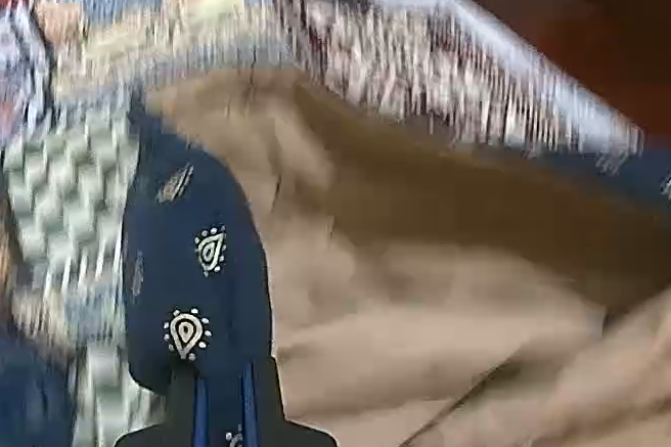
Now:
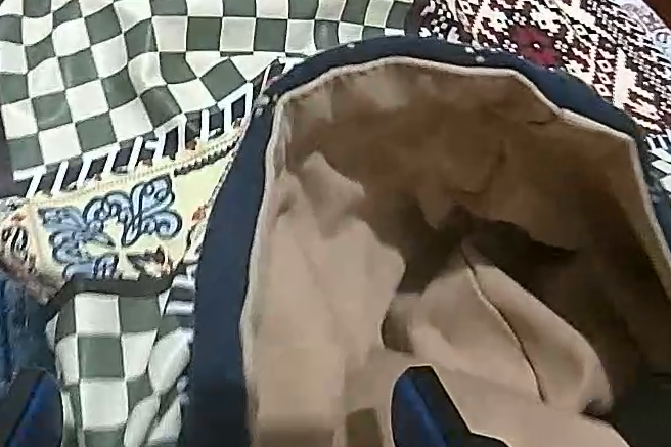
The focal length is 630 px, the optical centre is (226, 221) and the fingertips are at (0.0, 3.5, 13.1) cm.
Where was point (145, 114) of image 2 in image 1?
[121, 227]
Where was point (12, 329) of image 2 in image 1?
[47, 387]
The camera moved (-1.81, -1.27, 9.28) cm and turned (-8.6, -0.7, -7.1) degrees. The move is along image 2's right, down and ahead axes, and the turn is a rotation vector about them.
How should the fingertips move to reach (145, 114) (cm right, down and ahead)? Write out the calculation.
Same point in image 1: (121, 227)
Lens distortion: too large to triangulate
Depth ≈ 23.7 cm
Right of the camera = (x - centre x) * depth / focal length = (145 - 226) * 23.7 / 630 = -3.0 cm
Down from the camera = (y - centre y) * depth / focal length = (114 - 221) * 23.7 / 630 = -4.0 cm
Offset = (right, down, depth) - fingertips = (-3.0, -4.0, 23.7) - (0.0, 3.5, 13.1) = (-3.0, -7.5, 10.6) cm
If I closed now, would that point be between the fingertips? no
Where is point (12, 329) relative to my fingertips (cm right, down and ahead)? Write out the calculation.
Same point in image 1: (47, 387)
Lens distortion: small
With the camera's turn undone = (47, 387) rotated by (8.6, 0.7, 7.1) degrees = (47, 267)
Shift in y = 267 - 329 = -62 px
Pixels from centre = 267 - 221 = 46 px
Depth = (focal length * move down - pixels from centre * move ahead) / shift = (630 * (-1.27) - 46 * 9.28) / (-62) = (-800.1 - 426.88) / (-62) = -1226.98 / (-62) = 19.8 cm
Right of the camera ≈ -7.1 cm
Down from the camera ≈ 3.6 cm
Offset = (right, down, depth) - fingertips = (-7.1, 3.6, 19.8) - (0.0, 3.5, 13.1) = (-7.1, 0.1, 6.7) cm
If I closed now, would that point be between the fingertips? no
